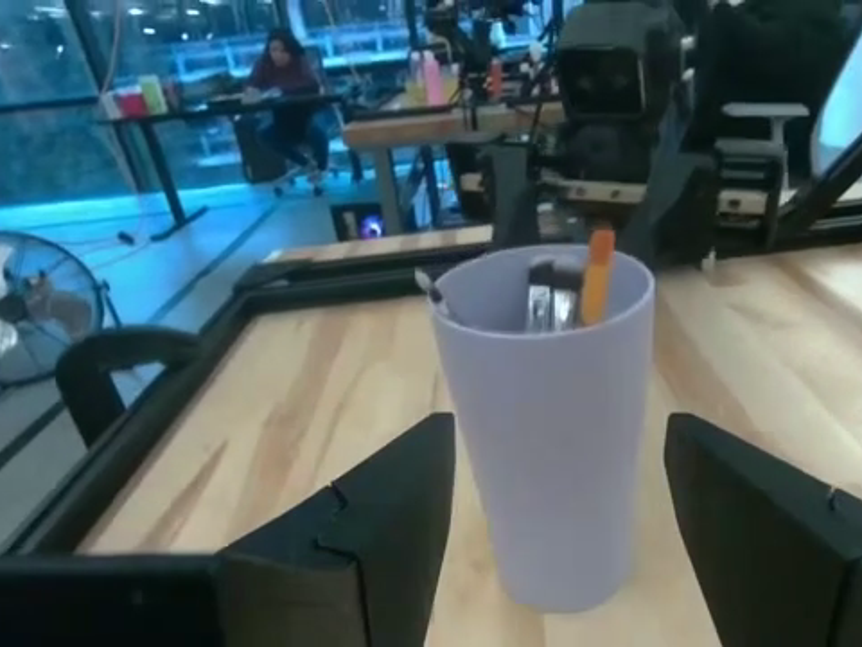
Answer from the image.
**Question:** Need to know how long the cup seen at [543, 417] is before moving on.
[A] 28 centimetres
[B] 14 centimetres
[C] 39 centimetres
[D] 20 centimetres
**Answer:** [B]

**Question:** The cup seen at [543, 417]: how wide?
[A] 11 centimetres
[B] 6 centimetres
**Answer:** [B]

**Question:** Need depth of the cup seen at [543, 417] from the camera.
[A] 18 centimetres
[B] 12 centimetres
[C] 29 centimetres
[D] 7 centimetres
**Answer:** [A]

